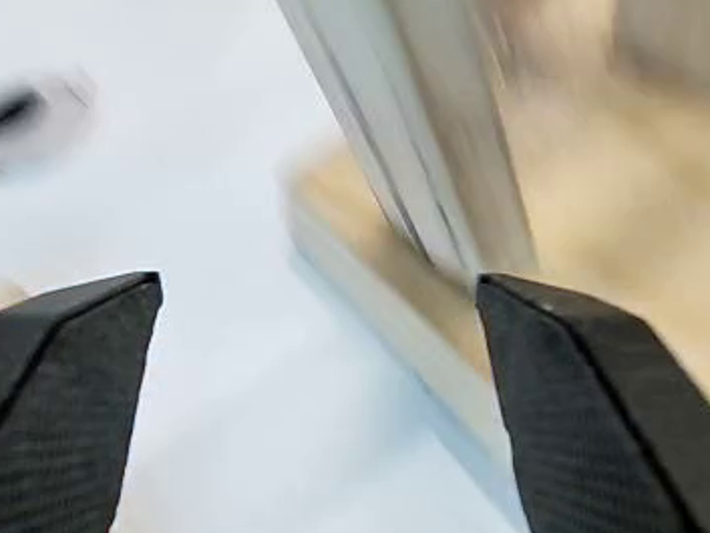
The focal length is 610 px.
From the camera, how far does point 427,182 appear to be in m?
0.109

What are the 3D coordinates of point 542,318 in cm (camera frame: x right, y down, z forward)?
(2.3, 0.6, 7.9)

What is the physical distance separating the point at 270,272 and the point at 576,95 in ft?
0.338

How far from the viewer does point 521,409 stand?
0.286 feet

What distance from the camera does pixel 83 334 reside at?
7.2cm

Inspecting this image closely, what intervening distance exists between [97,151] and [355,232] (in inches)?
4.67

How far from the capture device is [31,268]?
18.9 cm

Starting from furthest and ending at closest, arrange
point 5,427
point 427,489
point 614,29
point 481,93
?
point 614,29
point 427,489
point 481,93
point 5,427

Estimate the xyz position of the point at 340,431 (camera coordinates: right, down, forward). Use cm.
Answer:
(-0.4, 4.0, 15.0)

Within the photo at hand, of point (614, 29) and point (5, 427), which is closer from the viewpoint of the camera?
point (5, 427)

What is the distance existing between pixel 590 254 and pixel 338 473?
0.080 meters

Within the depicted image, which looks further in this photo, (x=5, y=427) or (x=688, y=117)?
(x=688, y=117)

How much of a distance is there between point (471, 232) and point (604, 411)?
5.5 centimetres

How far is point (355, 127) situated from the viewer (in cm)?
10.7

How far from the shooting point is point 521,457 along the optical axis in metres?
0.088

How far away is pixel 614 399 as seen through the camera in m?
0.063

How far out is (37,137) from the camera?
0.227 metres

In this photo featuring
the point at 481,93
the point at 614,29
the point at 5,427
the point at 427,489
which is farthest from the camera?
the point at 614,29

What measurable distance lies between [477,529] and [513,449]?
5.2cm

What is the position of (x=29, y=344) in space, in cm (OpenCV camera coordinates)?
(-3.6, 0.9, 6.5)

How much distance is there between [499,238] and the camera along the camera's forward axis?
0.119m

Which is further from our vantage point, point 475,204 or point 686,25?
point 686,25
